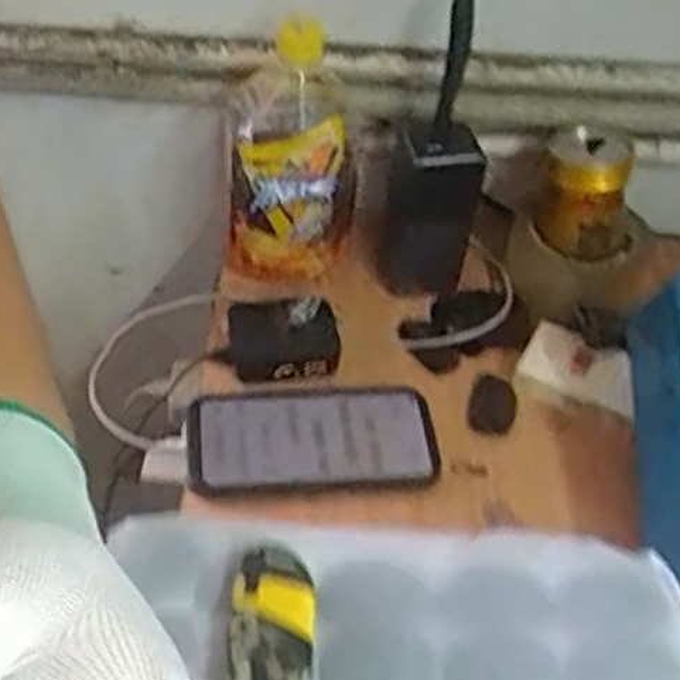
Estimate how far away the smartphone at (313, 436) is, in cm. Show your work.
Edges: (185, 448), (434, 435)
Physical size across the line of sight ≈ 16.4 cm
Size in the image = sqrt((434 - 185)^2 + (448 - 435)^2) = 249 px
Focal length ≈ 990 px
Distance = focal length * physical size / size in the image = 990 * 16.4 / 249 = 65.2 cm
